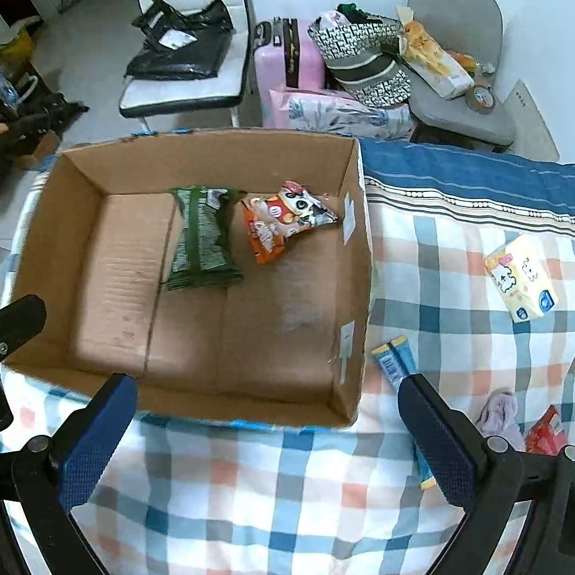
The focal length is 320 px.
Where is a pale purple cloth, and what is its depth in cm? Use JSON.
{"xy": [497, 421], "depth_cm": 25.7}
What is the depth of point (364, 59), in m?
0.727
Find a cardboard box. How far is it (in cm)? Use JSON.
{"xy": [269, 348], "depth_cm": 32.1}
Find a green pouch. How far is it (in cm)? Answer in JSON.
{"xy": [201, 262], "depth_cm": 31.9}
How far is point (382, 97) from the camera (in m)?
0.825
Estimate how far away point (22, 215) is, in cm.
40.4
